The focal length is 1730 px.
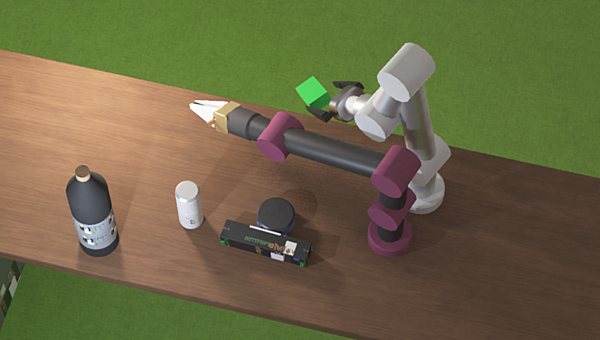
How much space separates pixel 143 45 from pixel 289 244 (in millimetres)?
1475

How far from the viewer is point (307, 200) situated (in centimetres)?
386.3

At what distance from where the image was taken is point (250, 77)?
502.0 cm

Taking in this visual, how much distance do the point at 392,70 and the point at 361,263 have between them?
0.526 m

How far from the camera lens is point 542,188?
12.698 feet

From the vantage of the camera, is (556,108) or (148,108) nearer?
(148,108)

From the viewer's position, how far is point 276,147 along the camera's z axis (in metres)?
3.678

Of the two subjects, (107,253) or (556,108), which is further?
(556,108)

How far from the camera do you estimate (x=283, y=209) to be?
3.813 meters

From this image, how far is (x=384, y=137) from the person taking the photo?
358.7 centimetres

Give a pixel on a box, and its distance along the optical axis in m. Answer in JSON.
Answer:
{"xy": [266, 243], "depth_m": 3.770}

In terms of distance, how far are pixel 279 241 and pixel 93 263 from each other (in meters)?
0.413

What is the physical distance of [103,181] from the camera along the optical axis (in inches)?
142.27

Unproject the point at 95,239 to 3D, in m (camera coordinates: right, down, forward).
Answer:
(-0.441, 0.150, 3.725)

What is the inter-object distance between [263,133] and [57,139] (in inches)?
21.07

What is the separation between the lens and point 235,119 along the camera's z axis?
3.749 meters

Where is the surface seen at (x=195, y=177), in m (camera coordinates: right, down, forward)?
(-0.235, 0.017, 3.894)
